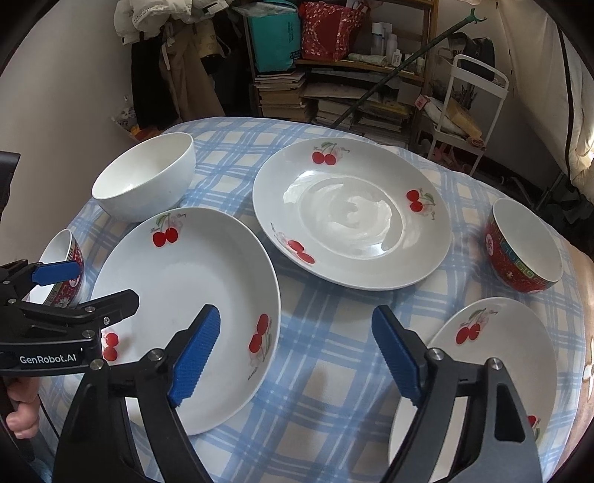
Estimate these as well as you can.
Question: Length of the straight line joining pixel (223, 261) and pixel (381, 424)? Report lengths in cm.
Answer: Approx. 17.6 cm

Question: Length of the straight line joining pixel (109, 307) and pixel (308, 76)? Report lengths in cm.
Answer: Approx. 99.4 cm

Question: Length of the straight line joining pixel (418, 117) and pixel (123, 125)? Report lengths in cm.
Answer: Approx. 123.2 cm

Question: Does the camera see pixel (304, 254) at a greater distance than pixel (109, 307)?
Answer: Yep

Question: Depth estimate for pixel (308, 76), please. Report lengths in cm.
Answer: Approx. 75.2 cm

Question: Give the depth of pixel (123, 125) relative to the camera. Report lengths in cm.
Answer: Approx. 69.7 cm

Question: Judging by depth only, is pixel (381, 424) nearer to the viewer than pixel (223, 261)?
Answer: Yep

